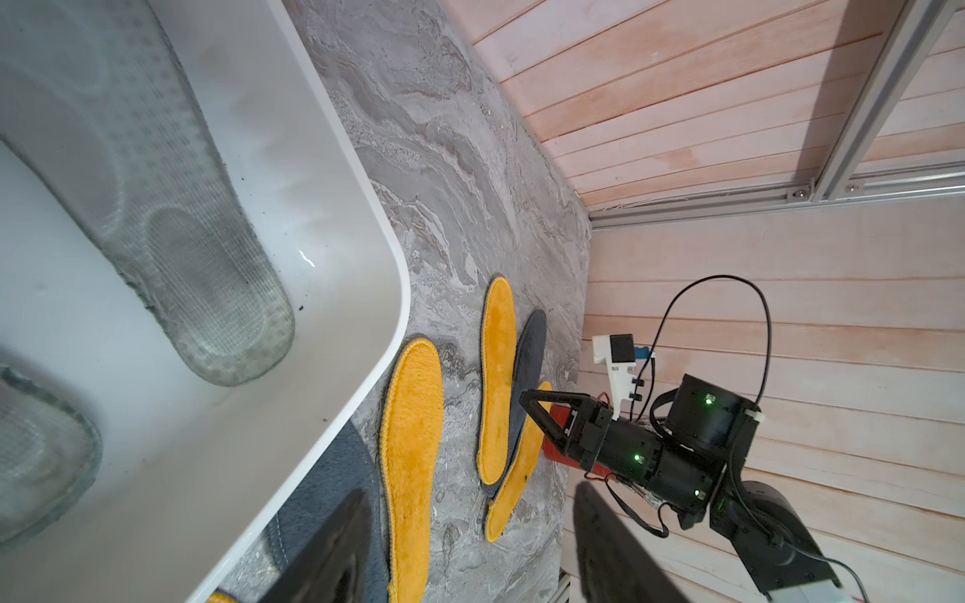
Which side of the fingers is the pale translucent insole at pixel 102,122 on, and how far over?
Left: 16 centimetres
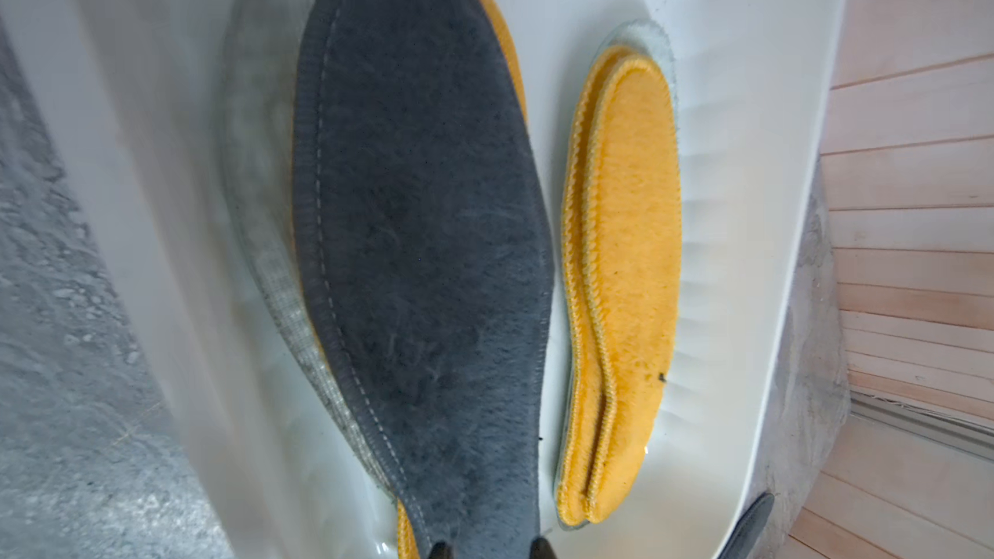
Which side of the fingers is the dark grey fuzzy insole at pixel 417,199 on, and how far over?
Left: 2 centimetres
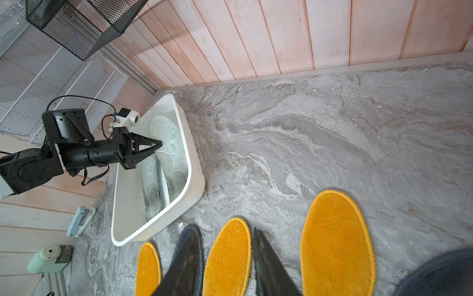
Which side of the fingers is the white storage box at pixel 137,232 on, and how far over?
Left: 18 centimetres
